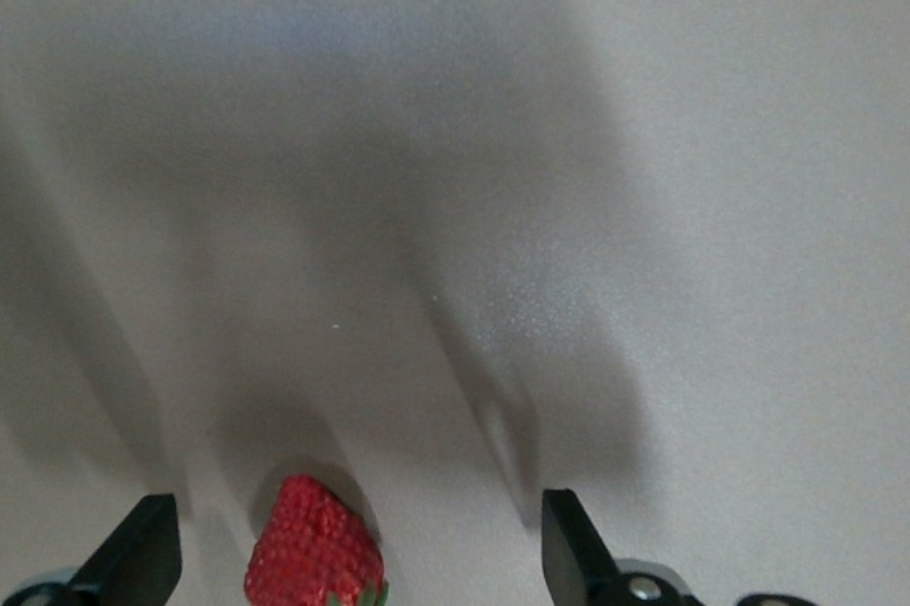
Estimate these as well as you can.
- How far is the strawberry from the end of the gripper fingers?
A. 2.8 cm B. 4.5 cm
- A
